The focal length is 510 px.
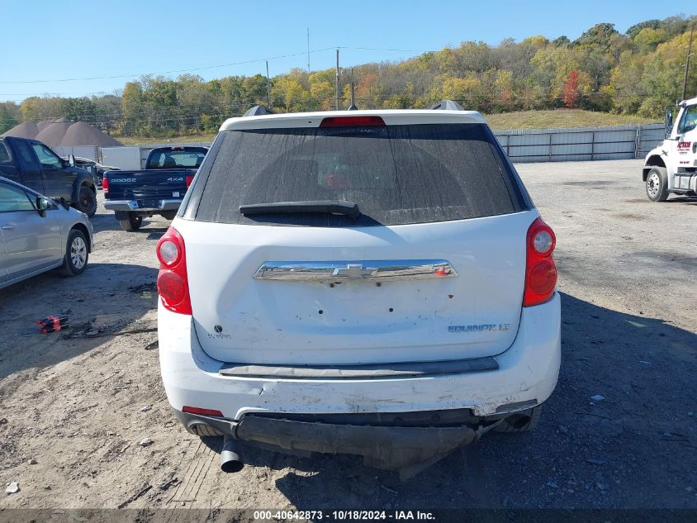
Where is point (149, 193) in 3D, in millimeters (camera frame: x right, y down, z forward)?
(-4167, -1417, 10755)

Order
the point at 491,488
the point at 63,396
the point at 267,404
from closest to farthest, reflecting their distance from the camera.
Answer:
1. the point at 267,404
2. the point at 491,488
3. the point at 63,396

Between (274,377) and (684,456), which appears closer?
(274,377)

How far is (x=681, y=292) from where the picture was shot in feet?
20.4

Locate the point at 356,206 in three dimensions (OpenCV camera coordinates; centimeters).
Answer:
(4, -25, 239)

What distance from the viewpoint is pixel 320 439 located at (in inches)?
89.4

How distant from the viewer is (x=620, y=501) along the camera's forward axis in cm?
263

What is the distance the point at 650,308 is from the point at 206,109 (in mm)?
71068

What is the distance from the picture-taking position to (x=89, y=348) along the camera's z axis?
15.9ft

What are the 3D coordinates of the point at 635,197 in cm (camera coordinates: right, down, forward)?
(875, -194, 1570)

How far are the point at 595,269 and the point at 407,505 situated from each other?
5.76 metres

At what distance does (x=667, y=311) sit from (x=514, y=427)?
3.90m

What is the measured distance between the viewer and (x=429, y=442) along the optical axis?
7.46 ft

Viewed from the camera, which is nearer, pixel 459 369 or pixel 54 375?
pixel 459 369

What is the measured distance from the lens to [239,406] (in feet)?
7.64

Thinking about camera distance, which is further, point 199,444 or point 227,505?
point 199,444

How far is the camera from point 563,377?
4005mm

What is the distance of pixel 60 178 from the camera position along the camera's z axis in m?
13.3

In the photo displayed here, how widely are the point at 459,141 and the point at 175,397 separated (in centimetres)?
188

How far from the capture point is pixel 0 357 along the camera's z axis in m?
4.71

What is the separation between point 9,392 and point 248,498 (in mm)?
2503

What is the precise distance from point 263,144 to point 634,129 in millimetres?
43243

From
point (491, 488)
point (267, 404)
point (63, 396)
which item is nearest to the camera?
point (267, 404)
